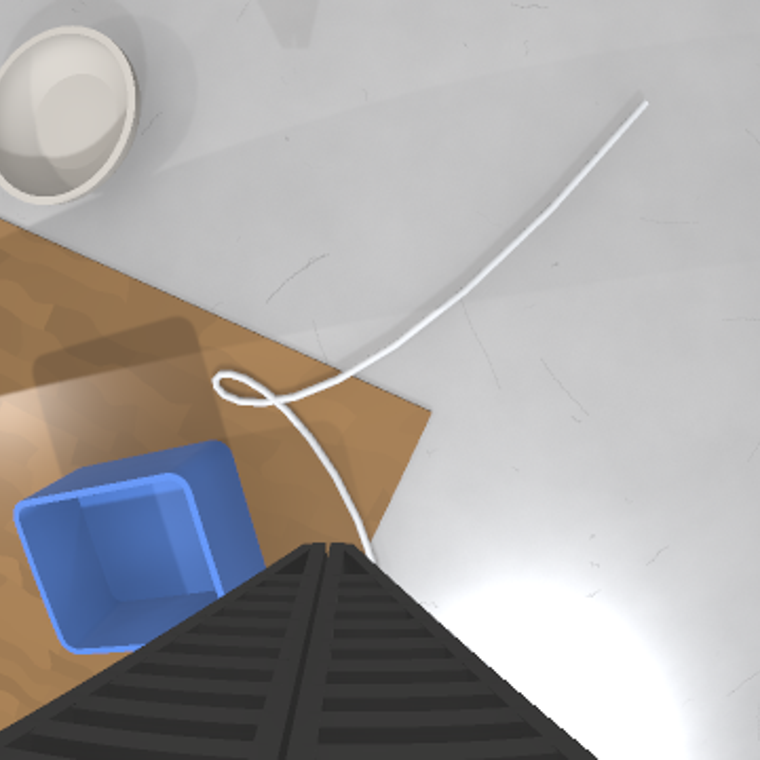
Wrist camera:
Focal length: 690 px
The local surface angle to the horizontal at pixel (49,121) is 0 degrees.
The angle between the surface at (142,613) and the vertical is 0 degrees.
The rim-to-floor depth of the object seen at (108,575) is 4.8 centimetres.
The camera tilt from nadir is 11 degrees.
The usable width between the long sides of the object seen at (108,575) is 6.6 centimetres.
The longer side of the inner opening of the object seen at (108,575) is 7.9 centimetres.
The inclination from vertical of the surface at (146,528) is 90 degrees.
